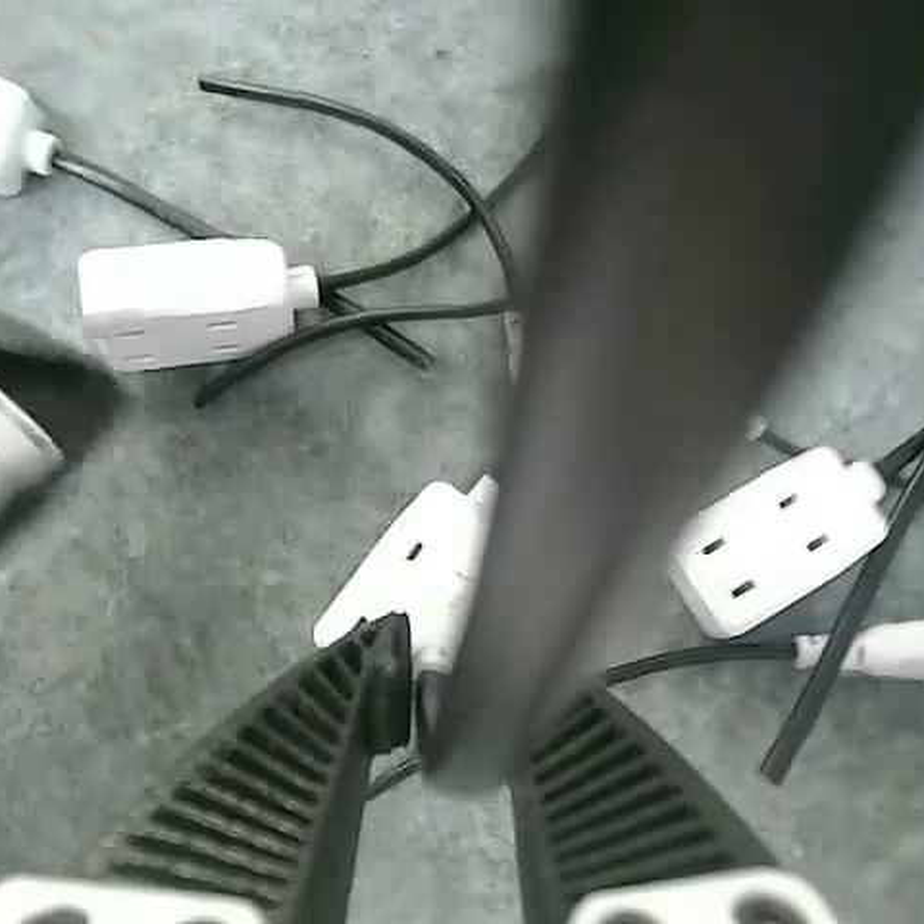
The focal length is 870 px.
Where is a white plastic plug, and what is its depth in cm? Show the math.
Pixel: (788, 530)
Opposite edges: (683, 599), (876, 476)
Size in the image = √((876 − 683)² + (599 − 476)²) = 229 px
Physical size ≈ 5.9 cm
Depth = focal length × physical size ÷ size in the image = 870 × 5.9 ÷ 229 = 22.4 cm
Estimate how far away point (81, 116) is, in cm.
24.8
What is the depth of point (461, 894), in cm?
20.9
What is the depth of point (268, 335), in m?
0.235
